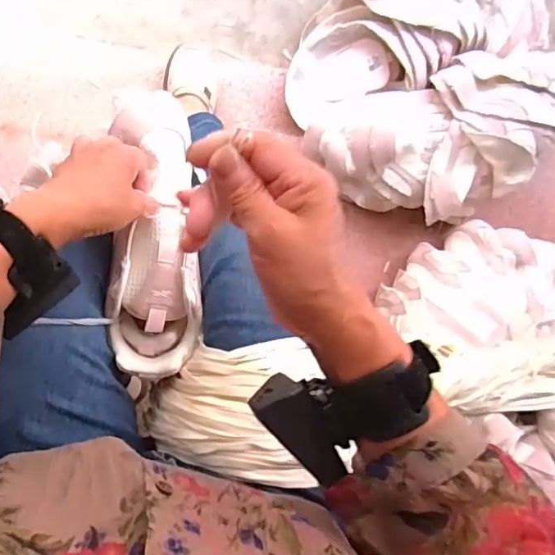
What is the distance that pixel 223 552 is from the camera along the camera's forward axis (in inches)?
10.95

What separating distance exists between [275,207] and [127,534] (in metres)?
0.201

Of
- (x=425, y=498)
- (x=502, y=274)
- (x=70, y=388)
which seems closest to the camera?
(x=425, y=498)

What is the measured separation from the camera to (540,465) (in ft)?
2.785

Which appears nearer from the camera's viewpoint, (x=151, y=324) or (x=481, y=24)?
(x=151, y=324)

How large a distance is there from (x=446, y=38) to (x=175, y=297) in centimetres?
69.0

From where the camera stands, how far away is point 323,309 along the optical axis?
0.266m

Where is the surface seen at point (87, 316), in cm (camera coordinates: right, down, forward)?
(-16.5, 3.4, 43.4)

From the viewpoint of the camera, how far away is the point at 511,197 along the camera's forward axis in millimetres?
1016

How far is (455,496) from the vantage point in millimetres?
270

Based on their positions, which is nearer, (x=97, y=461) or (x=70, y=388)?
(x=97, y=461)

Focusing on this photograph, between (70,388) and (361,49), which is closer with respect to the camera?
(70,388)

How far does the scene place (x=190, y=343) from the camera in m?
0.487

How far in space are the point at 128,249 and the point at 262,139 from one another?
0.703ft

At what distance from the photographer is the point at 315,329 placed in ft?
0.898

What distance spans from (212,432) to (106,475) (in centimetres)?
12.7

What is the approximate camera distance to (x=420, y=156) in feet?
2.878

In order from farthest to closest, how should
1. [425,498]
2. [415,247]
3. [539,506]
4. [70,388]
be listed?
[415,247] → [70,388] → [539,506] → [425,498]

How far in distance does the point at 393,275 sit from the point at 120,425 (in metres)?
0.616

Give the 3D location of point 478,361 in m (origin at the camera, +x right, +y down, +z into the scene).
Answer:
(0.277, 0.122, 0.767)

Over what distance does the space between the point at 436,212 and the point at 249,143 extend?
0.676 meters

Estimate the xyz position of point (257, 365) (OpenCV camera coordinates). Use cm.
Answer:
(-1.9, 7.8, 45.5)

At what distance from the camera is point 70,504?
303mm
